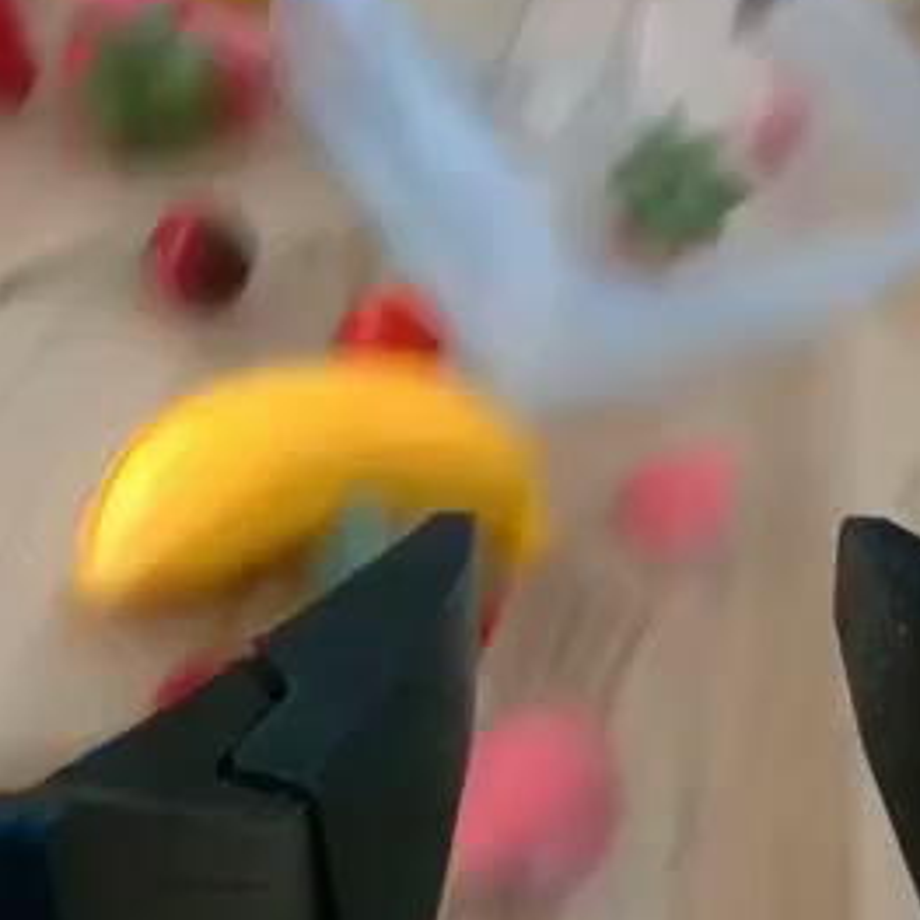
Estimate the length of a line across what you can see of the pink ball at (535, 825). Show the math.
Physical size ≈ 3.2 cm
Endpoints: (526, 892), (552, 712)
Size in pixels = √((552 − 526)² + (892 − 712)²) = 182 px
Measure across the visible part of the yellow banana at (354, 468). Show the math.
Physical size ≈ 8.2 cm
Endpoints: (96, 495), (528, 450)
Size in pixels = √((528 − 96)² + (495 − 450)²) = 434 px
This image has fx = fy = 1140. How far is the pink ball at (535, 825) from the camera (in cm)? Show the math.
Depth = focal length × physical size / size in pixels = 1140 × 3.2 / 182 = 20.0 cm
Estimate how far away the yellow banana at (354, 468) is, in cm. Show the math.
Depth = focal length × physical size / size in pixels = 1140 × 8.2 / 434 = 21.5 cm
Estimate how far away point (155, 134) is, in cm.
25.5
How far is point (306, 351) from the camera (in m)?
0.239
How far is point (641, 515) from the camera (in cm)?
24.8
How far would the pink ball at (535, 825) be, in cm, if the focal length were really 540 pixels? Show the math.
Depth = focal length × physical size / size in pixels = 540 × 3.2 / 182 = 9.5 cm
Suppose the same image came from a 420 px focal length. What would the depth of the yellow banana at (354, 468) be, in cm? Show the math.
Depth = focal length × physical size / size in pixels = 420 × 8.2 / 434 = 7.9 cm
